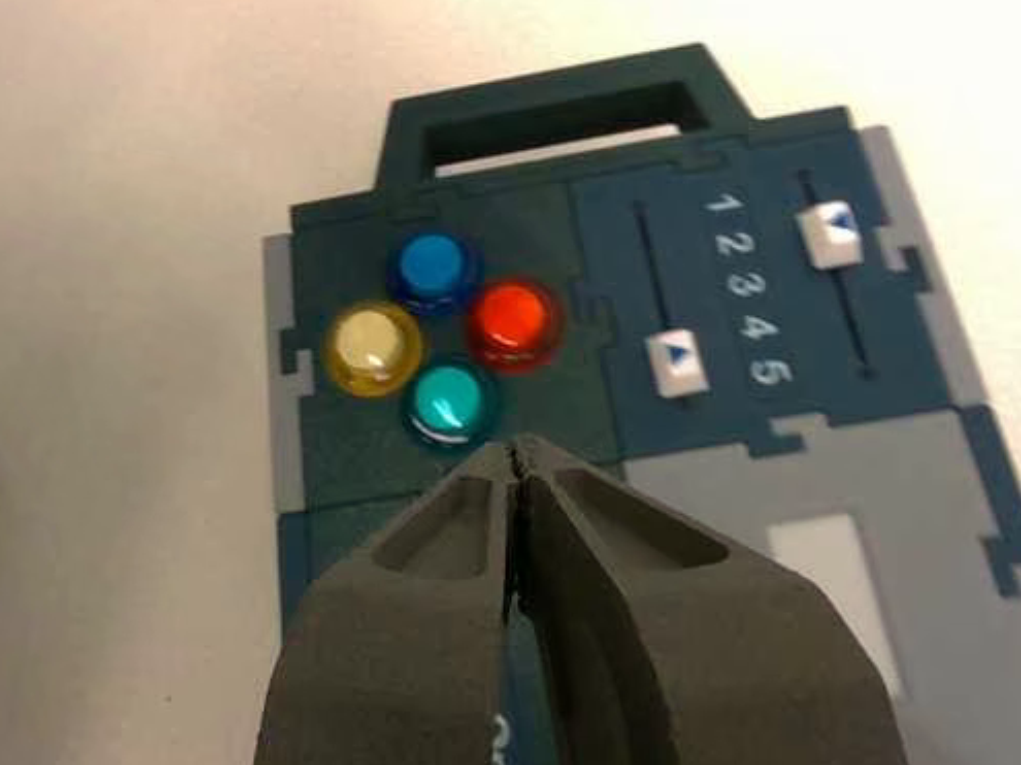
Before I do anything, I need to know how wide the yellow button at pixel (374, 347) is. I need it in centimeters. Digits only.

3.2

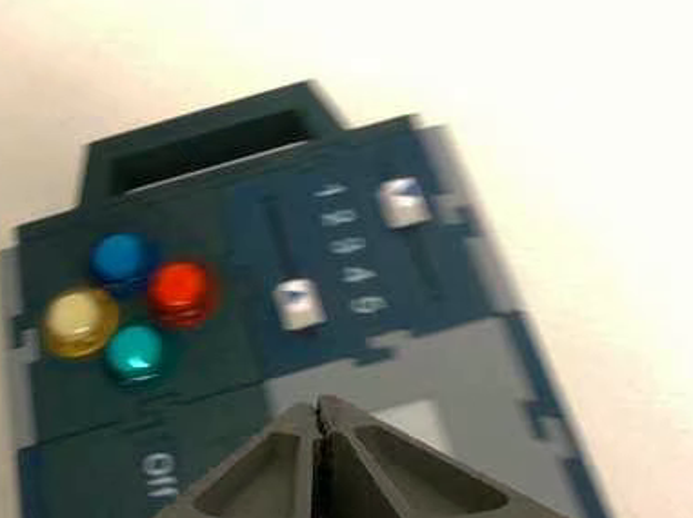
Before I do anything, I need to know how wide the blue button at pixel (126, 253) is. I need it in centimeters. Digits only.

2.8

